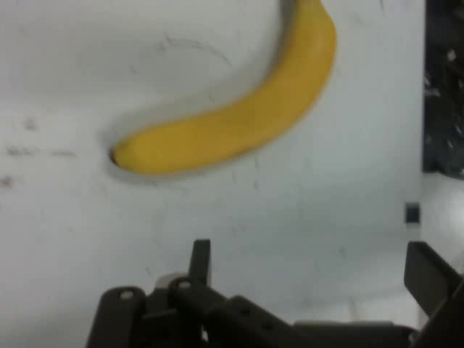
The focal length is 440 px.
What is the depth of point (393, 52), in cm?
35.3
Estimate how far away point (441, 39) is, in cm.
35.7
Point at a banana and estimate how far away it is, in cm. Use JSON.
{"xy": [238, 117], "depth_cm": 31.1}
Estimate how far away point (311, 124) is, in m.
0.352
